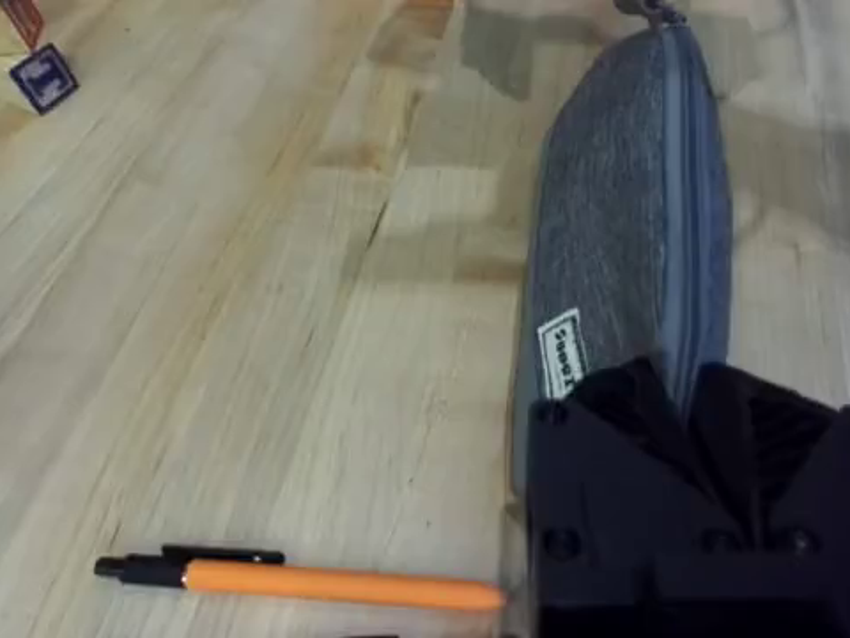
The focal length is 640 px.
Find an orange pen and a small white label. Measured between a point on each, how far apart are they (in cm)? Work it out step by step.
Orange pen: pixel (250, 573), depth ≈ 22.7 cm
Small white label: pixel (562, 337), depth ≈ 23.0 cm
Offset across the image ≈ 13.8 cm
Depth offset = 23.0 - 22.7 = 0.3 cm
Straight-line distance = sqrt(offset across the image^2 + depth offset^2) = sqrt(13.8^2 + 0.3^2) = 13.8 cm
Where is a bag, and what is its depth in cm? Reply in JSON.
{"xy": [624, 302], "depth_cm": 21.2}
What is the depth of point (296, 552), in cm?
24.0
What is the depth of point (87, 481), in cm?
25.2
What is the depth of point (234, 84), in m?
0.377
